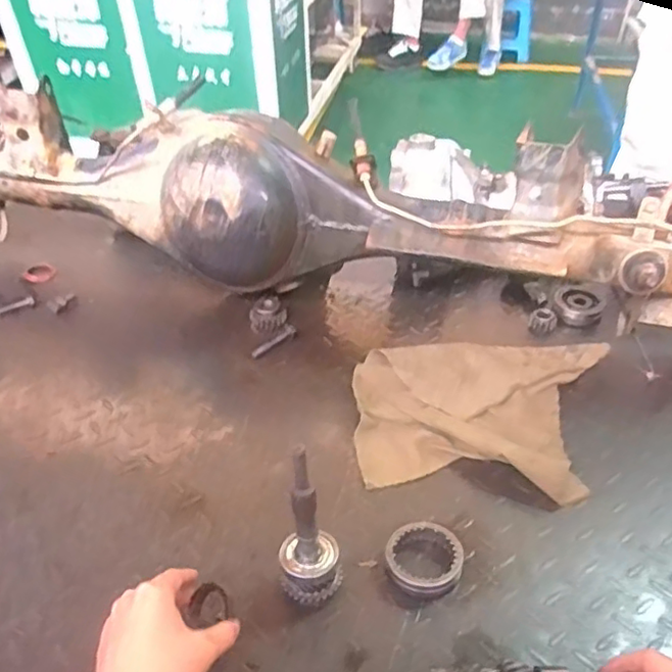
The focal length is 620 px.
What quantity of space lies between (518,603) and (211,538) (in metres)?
0.293

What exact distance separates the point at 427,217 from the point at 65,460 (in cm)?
49.8

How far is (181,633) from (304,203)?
54.5 centimetres

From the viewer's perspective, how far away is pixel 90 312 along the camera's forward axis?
0.935 m

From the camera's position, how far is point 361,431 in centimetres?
68.9

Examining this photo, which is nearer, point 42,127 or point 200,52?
point 42,127

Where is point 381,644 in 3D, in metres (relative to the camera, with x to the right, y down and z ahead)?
(0.039, 0.262, 0.486)

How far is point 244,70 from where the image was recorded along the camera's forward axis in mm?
2696

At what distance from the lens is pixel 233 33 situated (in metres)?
2.624

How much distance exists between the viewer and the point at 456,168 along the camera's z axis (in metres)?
0.967

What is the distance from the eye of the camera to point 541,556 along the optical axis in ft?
1.820

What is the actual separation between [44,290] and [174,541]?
0.542 m

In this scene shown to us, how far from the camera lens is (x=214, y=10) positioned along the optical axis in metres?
2.628

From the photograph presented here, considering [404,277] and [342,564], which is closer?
[342,564]

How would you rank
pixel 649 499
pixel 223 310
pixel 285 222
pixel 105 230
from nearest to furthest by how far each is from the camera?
pixel 649 499, pixel 285 222, pixel 223 310, pixel 105 230

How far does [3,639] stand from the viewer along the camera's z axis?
50.2cm

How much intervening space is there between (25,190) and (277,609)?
695 mm

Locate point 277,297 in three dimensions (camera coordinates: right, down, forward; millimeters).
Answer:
(-81, -45, 909)

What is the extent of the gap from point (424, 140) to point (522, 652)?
755mm

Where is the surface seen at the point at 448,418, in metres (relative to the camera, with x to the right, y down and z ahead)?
(0.128, 0.096, 0.693)

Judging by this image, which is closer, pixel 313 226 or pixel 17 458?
pixel 17 458

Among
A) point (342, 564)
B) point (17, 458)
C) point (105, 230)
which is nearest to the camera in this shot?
point (342, 564)

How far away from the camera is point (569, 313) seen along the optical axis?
0.875 metres
